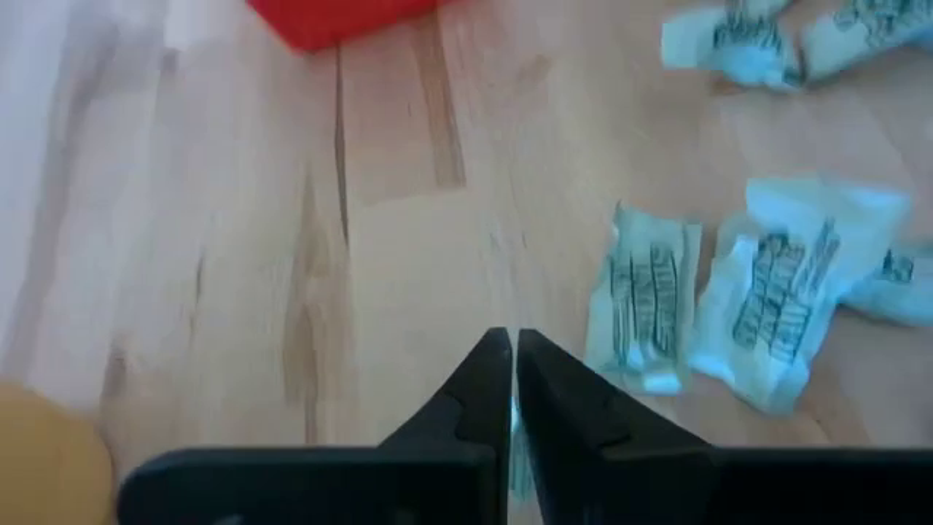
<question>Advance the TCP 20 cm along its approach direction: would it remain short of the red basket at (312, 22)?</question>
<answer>No</answer>
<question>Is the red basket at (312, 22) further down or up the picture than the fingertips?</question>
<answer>In the picture, the red basket at (312, 22) appears further up.</answer>
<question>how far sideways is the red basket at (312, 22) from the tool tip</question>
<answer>Probably 7.3 cm to the left.</answer>
